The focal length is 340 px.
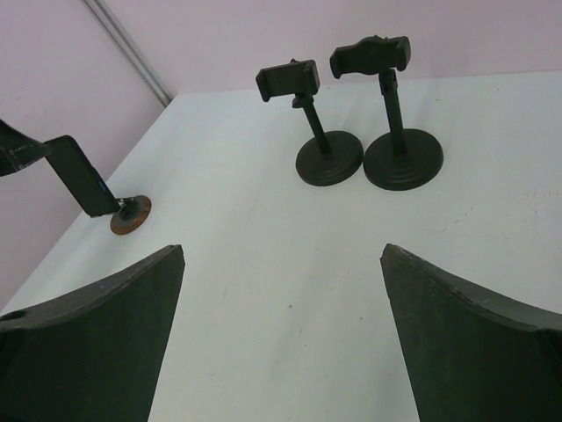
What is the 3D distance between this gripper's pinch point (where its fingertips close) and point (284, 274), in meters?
0.327

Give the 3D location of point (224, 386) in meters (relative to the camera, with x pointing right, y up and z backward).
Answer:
(-0.073, -0.207, -0.409)

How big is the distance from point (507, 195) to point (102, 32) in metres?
0.889

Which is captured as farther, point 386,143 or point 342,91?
point 342,91

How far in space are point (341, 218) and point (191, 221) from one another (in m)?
0.271

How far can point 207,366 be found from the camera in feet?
1.420

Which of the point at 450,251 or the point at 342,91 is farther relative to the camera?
the point at 342,91

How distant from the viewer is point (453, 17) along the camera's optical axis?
0.500 metres

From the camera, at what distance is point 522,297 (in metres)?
0.345

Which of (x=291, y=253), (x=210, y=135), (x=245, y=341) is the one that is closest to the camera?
(x=245, y=341)

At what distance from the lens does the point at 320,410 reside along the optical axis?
0.356 m

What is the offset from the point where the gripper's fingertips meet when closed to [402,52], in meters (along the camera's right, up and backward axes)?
(0.114, 0.171, -0.176)

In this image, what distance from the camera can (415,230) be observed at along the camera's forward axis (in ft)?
1.426

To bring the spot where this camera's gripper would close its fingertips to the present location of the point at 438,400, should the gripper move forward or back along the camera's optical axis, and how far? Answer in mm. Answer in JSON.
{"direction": "back", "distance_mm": 54}

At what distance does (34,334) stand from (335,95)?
666mm

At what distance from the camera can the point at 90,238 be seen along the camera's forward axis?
69.3 centimetres

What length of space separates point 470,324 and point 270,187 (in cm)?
51.0

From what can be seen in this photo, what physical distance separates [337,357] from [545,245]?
0.256m

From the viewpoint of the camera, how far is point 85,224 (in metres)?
0.731

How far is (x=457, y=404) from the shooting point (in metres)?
0.085

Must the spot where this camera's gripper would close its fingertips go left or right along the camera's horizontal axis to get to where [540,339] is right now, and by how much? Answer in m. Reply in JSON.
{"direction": "right", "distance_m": 0.044}

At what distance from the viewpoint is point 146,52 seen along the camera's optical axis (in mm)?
838

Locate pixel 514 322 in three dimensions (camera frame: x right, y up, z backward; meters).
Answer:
(0.046, -0.022, -0.068)

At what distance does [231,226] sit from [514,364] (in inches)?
20.28

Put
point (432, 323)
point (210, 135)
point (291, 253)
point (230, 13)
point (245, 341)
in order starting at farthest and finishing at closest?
point (210, 135) → point (230, 13) → point (291, 253) → point (245, 341) → point (432, 323)

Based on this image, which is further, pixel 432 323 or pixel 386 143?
pixel 386 143

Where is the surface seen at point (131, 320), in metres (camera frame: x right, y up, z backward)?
(-0.045, -0.031, -0.100)
